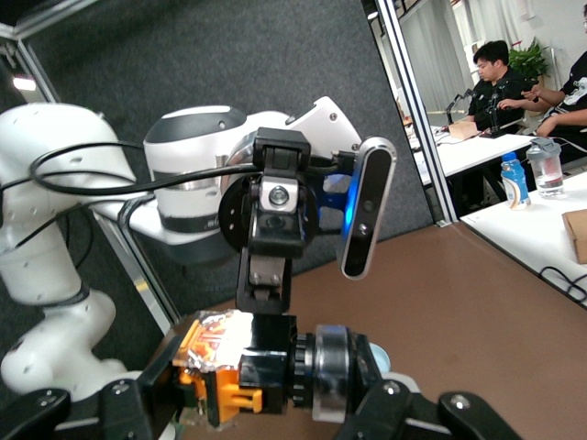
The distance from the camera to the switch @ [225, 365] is 122 millimetres.
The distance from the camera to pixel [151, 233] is 341 millimetres.
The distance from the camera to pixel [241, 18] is 1228 millimetres.
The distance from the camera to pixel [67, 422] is 99 millimetres.
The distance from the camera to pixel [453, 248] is 1140 millimetres.
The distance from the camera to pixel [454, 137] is 2626 millimetres.
